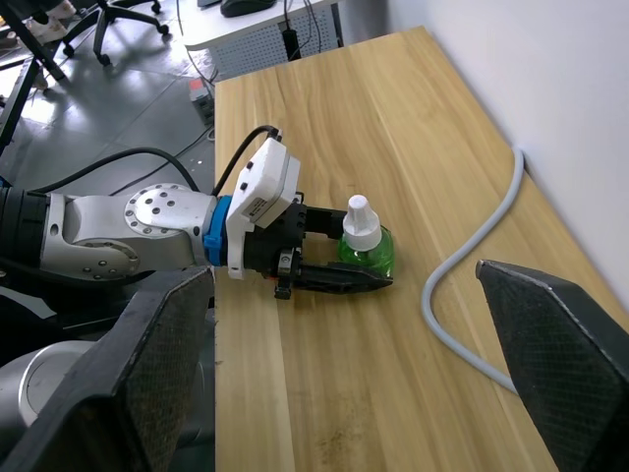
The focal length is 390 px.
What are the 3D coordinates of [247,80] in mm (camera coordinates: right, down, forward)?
(-94, -215, 517)

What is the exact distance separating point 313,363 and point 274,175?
0.143 meters

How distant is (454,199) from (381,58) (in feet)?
0.786

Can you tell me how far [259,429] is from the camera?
268mm

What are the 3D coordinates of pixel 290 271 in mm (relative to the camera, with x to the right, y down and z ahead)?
(-18, 25, 279)

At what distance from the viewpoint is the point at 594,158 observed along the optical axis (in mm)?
259

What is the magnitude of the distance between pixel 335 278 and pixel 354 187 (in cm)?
11.8

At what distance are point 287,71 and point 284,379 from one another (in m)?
0.399

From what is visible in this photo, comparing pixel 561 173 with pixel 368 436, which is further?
pixel 561 173

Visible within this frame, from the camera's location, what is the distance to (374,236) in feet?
0.922

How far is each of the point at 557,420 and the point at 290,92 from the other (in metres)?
0.468

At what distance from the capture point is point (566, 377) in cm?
6.9

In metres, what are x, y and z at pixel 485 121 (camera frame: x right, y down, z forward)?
(0.173, -0.119, 0.387)

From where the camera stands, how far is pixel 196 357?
0.282 ft

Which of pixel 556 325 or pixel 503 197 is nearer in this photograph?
pixel 556 325

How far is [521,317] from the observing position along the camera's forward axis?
0.273ft

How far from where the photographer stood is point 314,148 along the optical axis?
16.31 inches

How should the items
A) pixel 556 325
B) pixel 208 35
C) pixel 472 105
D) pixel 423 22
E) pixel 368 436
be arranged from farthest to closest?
pixel 208 35 → pixel 423 22 → pixel 472 105 → pixel 368 436 → pixel 556 325

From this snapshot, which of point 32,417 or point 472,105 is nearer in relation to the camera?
point 32,417

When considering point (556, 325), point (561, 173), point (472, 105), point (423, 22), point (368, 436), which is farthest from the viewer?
point (423, 22)

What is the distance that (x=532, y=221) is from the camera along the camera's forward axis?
31.7cm

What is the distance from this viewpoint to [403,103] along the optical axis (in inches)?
16.74

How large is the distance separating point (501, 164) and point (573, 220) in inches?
3.25
